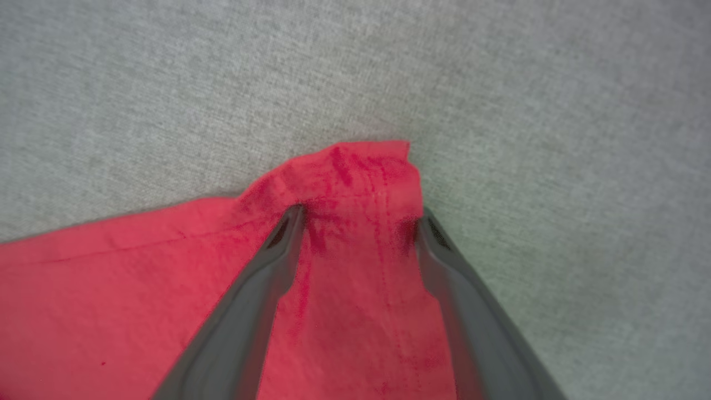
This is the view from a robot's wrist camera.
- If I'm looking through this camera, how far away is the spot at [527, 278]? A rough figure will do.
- 0.11m.
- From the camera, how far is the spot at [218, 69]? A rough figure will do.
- 0.09m.
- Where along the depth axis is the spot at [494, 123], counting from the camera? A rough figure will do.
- 0.09m.
